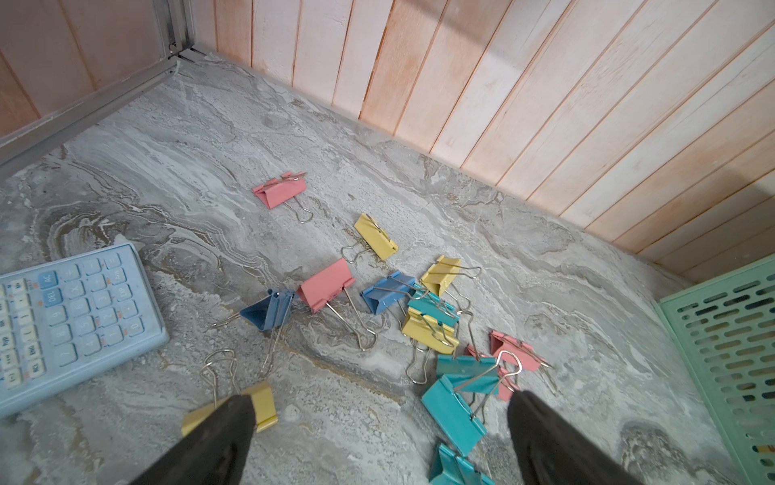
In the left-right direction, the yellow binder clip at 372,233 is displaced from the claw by 0.3 inches to the left.
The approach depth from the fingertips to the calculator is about 2.8 inches.
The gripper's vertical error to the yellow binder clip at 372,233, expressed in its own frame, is 1.2 inches down.
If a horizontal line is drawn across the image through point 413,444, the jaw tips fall above it.
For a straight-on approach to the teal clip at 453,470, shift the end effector 2.1 inches to the right and 5.3 inches down.
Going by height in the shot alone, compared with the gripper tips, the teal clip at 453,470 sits lower.
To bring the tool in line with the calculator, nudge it left.
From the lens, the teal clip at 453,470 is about 7.7 inches away.
